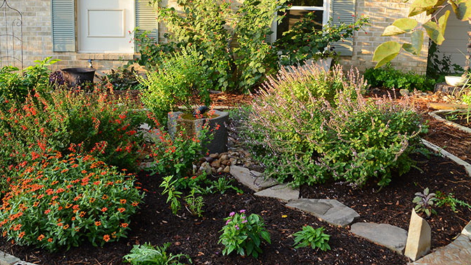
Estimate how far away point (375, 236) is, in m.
3.127
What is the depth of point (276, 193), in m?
3.744
